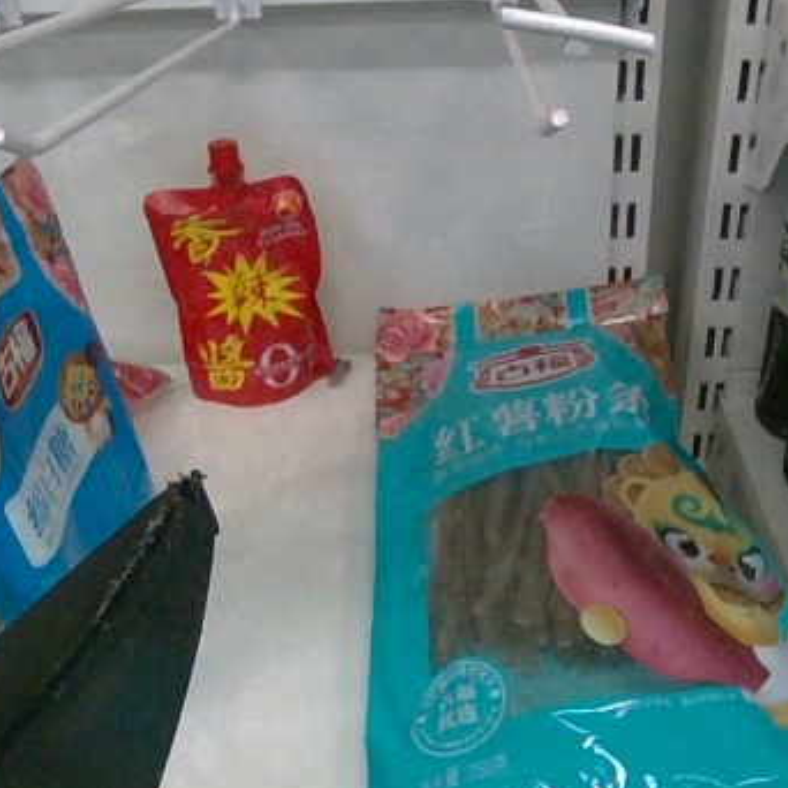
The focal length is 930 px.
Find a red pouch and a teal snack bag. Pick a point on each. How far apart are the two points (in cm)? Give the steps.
Red pouch: pixel (236, 240), depth ≈ 56.2 cm
Teal snack bag: pixel (600, 662), depth ≈ 37.5 cm
Offset in the image plane ≈ 27.4 cm
Depth offset = 56.2 - 37.5 = 18.7 cm
Distance = √(offset in the image plane² + depth offset²) = √(27.4² + 18.7²) = 33.2 cm
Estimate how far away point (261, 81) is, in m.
0.563
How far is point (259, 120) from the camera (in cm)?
57.6
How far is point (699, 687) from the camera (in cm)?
36.5
